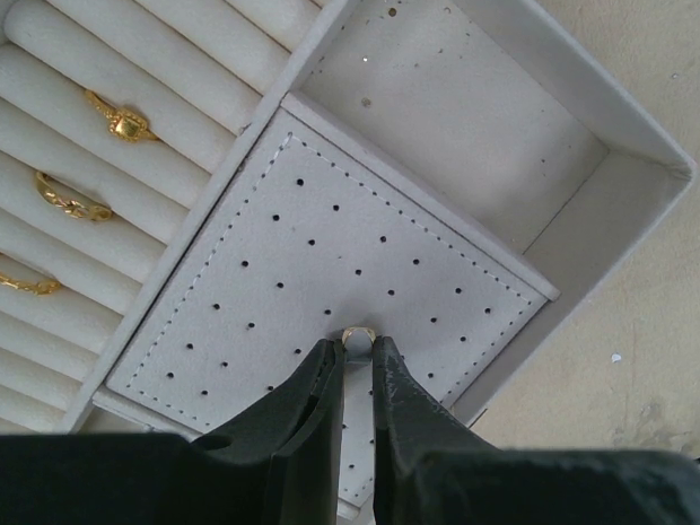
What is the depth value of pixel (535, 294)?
The camera is 14cm from pixel (535, 294).

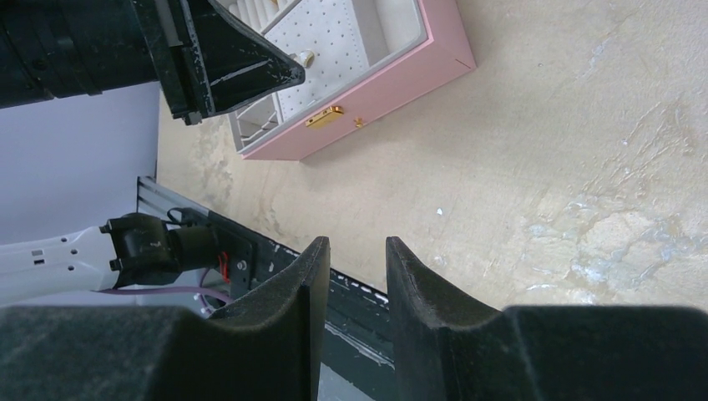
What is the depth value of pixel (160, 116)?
The camera is 66cm from pixel (160, 116).

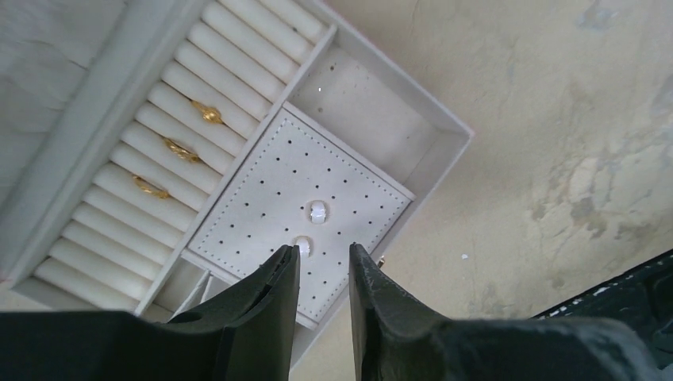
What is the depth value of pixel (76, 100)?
The camera is 17cm from pixel (76, 100).

